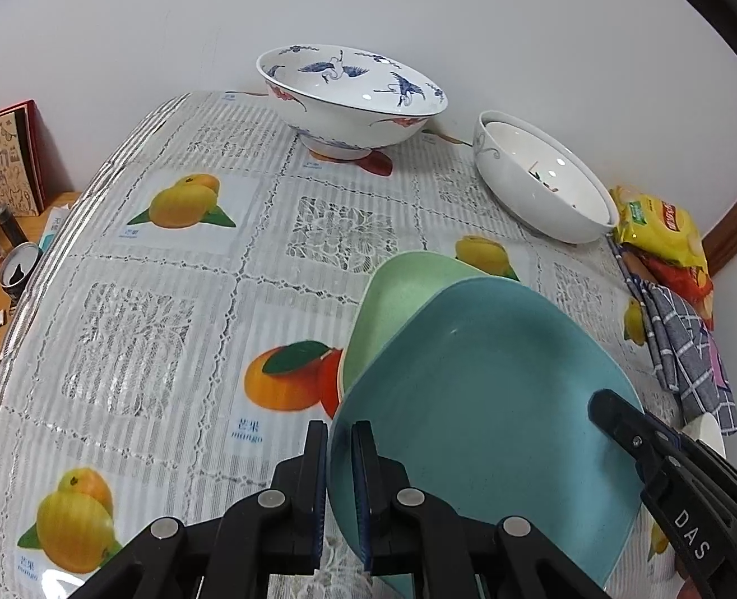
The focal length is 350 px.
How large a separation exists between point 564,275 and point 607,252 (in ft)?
0.527

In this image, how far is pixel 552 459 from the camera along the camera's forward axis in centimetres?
13.6

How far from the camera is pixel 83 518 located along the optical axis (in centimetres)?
10.6

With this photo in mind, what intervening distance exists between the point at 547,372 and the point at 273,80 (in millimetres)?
271

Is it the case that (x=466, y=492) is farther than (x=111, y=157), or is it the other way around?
(x=111, y=157)

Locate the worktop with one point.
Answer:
[163,302]

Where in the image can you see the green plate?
(399, 296)

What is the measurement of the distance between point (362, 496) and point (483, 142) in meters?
0.335

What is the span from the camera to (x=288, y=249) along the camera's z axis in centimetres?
23.5

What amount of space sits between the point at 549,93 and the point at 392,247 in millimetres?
335

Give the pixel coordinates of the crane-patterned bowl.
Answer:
(352, 100)

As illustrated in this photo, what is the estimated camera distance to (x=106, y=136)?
1.224 ft

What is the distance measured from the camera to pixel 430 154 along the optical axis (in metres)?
0.370

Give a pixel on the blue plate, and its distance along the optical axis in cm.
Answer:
(488, 402), 14.6 cm

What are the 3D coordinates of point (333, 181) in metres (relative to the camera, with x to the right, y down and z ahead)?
(-0.029, -0.104, 0.290)

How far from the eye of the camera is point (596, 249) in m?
0.384

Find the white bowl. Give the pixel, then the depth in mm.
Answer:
(538,184), 270 mm

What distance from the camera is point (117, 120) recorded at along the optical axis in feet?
1.174

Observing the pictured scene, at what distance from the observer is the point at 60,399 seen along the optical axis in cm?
13.6

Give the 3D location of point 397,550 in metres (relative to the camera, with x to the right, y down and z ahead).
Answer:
(0.008, 0.054, 0.061)

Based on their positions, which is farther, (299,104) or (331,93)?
(331,93)

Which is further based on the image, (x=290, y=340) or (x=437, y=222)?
(x=437, y=222)
